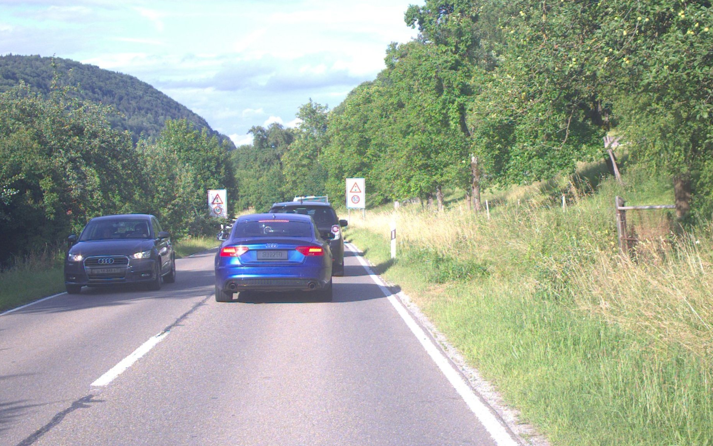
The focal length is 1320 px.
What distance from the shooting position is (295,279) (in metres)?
19.6

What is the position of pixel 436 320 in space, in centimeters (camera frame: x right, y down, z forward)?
(107, 130, 1765)

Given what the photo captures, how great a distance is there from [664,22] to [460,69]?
35796 mm

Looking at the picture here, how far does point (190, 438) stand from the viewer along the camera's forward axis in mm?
8673

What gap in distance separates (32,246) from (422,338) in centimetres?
2503

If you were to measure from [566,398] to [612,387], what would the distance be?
34 cm

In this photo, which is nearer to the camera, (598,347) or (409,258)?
(598,347)

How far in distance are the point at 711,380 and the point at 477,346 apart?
4856mm

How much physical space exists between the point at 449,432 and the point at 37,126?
124ft

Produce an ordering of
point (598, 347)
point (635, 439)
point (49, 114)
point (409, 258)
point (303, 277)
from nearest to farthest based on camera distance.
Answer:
1. point (635, 439)
2. point (598, 347)
3. point (303, 277)
4. point (409, 258)
5. point (49, 114)

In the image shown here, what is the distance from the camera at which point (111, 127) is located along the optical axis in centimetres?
4510

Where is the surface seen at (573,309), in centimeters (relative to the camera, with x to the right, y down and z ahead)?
(239, 95, 1461)

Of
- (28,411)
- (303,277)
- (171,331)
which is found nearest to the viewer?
(28,411)

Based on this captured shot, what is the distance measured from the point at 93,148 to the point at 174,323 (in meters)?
29.4

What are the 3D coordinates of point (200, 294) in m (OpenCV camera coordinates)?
(-2.69, 1.21, 22.77)

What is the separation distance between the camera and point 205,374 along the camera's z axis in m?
11.9

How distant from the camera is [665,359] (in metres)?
10.6

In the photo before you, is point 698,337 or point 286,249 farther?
point 286,249

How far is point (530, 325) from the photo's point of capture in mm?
14227

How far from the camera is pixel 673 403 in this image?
8795mm

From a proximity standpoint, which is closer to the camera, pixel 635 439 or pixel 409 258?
pixel 635 439

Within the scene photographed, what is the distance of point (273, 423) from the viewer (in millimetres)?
9098

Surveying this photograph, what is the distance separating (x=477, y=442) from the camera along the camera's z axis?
853 centimetres
